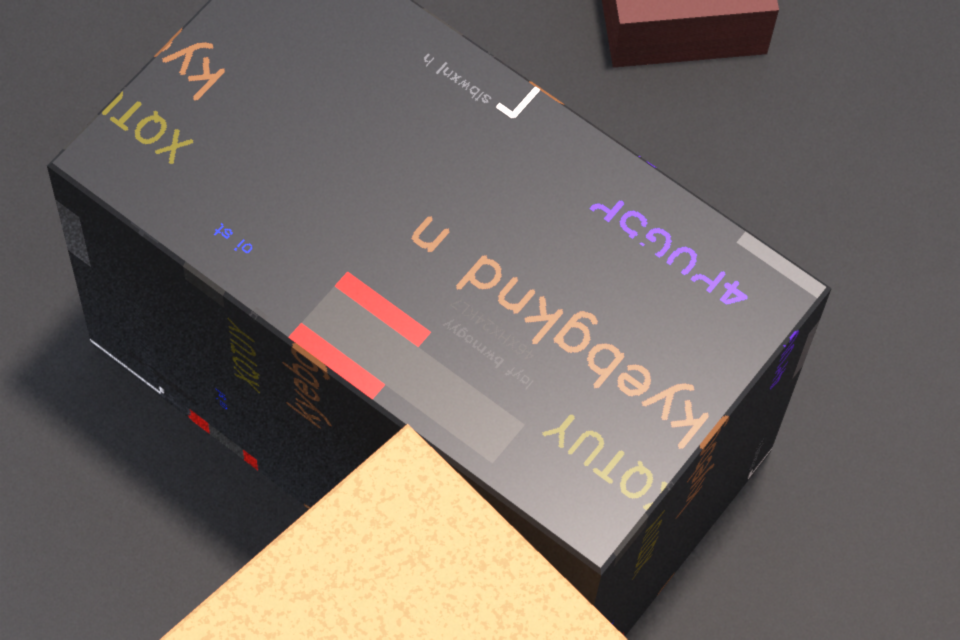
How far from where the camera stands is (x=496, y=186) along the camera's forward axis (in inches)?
18.26

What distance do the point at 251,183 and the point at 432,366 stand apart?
0.160 ft

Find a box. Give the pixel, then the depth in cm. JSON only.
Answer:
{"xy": [431, 282], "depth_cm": 45.5}

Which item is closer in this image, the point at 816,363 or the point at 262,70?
the point at 262,70

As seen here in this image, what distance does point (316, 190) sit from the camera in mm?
462

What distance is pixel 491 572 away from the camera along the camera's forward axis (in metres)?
0.413

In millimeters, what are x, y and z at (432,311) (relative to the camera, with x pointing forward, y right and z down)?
(453, -8, -2)

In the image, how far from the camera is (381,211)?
0.461 metres

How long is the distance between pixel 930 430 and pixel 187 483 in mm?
156

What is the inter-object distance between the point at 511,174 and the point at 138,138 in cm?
6.9

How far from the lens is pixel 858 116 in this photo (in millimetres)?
566

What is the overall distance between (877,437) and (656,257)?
3.83 inches

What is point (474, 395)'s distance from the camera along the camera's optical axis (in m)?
0.446

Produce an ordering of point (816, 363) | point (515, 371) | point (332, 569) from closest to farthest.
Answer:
point (332, 569) → point (515, 371) → point (816, 363)

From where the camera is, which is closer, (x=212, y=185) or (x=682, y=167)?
(x=212, y=185)

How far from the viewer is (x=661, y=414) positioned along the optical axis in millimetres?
446

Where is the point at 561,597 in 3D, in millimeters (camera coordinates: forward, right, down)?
(412, 13, 45)

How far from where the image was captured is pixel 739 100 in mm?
566
